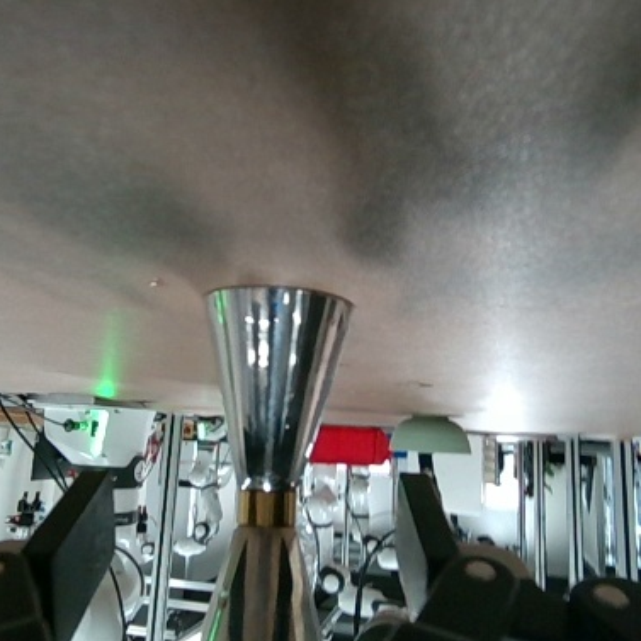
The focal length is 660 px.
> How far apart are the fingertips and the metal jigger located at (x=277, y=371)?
Approximately 4.0 centimeters.
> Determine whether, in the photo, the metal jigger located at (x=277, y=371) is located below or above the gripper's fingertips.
Above.
